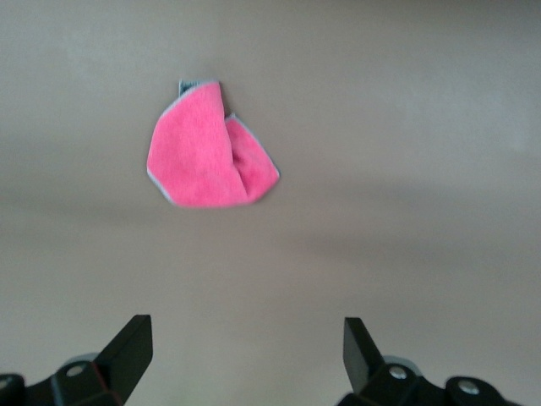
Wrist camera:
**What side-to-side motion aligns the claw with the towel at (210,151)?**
left: 0.075 meters

